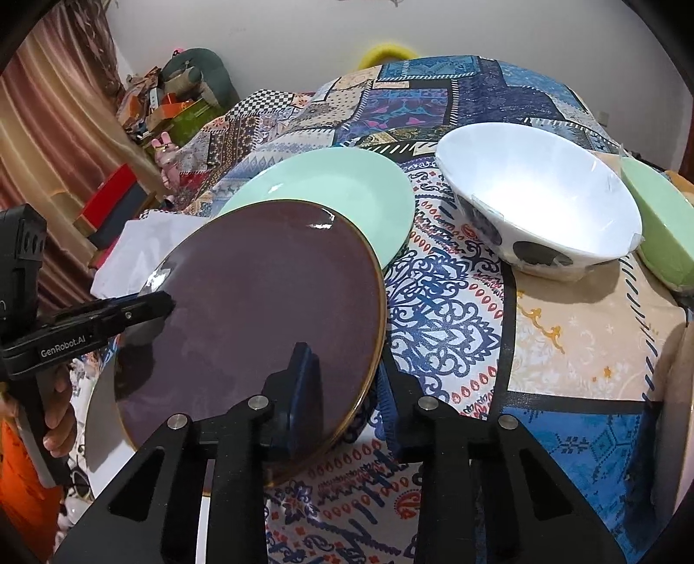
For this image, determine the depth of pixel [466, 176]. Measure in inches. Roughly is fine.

Seen from the camera, pixel [466, 176] lies at a depth of 6 inches.

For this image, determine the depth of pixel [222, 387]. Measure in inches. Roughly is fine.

Seen from the camera, pixel [222, 387] lies at a depth of 5 inches.

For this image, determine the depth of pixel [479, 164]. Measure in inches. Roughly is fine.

Seen from the camera, pixel [479, 164] lies at a depth of 6 inches.

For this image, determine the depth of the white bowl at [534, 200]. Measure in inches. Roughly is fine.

Seen from the camera, the white bowl at [534, 200] lies at a depth of 6 inches.

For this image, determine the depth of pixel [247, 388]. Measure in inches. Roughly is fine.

Seen from the camera, pixel [247, 388] lies at a depth of 5 inches.

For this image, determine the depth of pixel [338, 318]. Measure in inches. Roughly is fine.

Seen from the camera, pixel [338, 318] lies at a depth of 5 inches.

